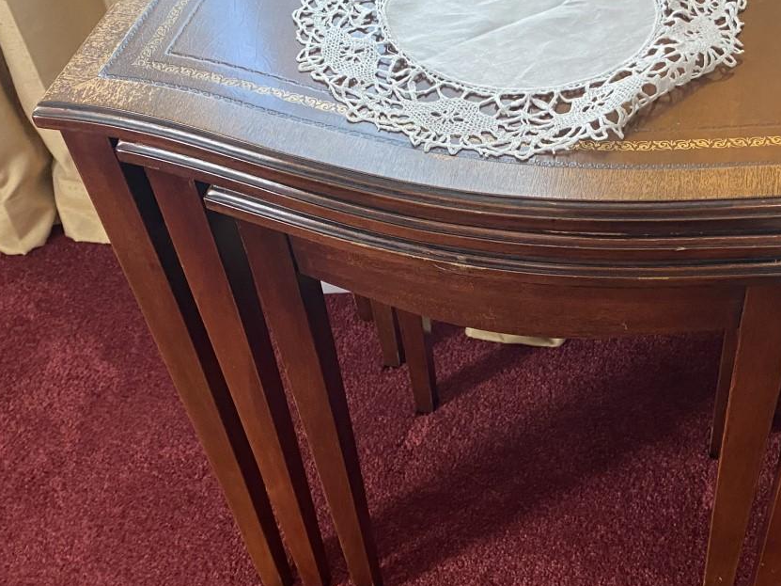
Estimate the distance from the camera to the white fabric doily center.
86.0 centimetres
